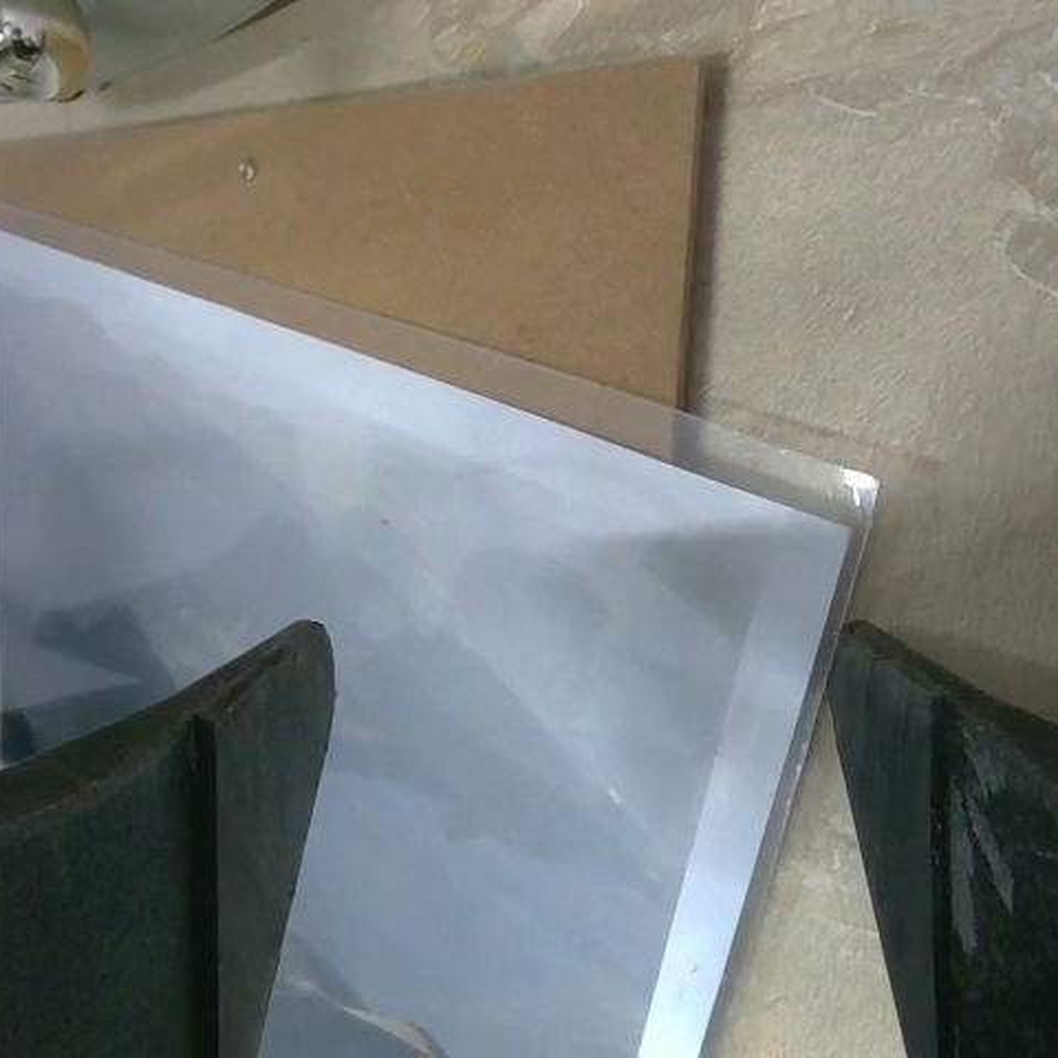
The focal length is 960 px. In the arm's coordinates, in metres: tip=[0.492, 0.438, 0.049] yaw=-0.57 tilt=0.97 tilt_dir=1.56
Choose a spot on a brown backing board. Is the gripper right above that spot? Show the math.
Brown backing board: pixel (472, 208)
Spot straight below the gripper: (670, 616)
Offset right in the image ~ -0.043 m
Offset up in the image ~ 0.075 m
Image right, in the arm's axes = (cos(yaw), sin(yaw)) = (cos(-0.57), sin(-0.57)) = (0.842, -0.540)
Image up, in the arm's axes = (-sin(yaw), cos(yaw)) = (0.540, 0.842)
Move = offset right * image right + offset up * image up = -0.043 * (0.842, -0.540) + 0.075 * (0.540, 0.842) = (0.004, 0.086) m
Goal = tip + move = (0.492, 0.438) + (0.004, 0.086) = (0.496, 0.524) m
Distance to move = sqrt(0.004**2 + 0.086**2) = 0.086 m
Lined up (within 0.02 m)? 0.086 >= 0.02, so no
